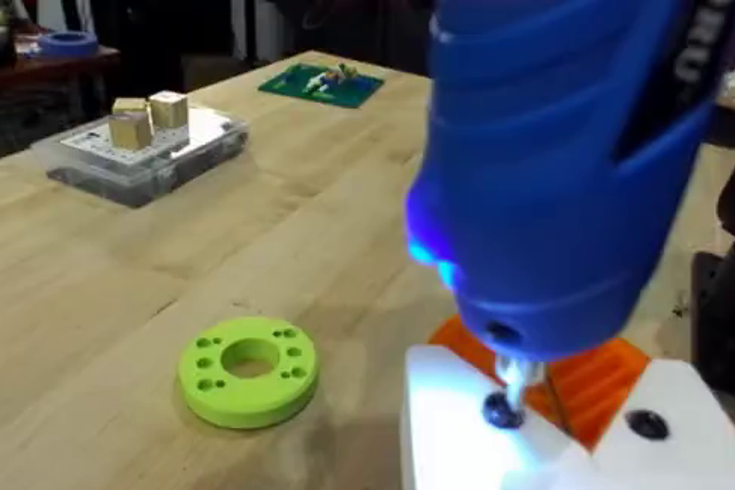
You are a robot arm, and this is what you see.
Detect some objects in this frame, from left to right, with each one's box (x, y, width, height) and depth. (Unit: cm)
- clear plastic box: [32, 107, 217, 100], 54.6 cm
- blue tape roll: [38, 32, 60, 25], 122.0 cm
- wooden cube: [109, 113, 43, 38], 54.9 cm
- wooden cube: [112, 98, 36, 17], 57.5 cm
- wooden cube: [149, 90, 40, 40], 60.3 cm
- lime green plastic disc: [178, 317, 140, 111], 37.1 cm
- green board: [258, 63, 125, 46], 87.5 cm

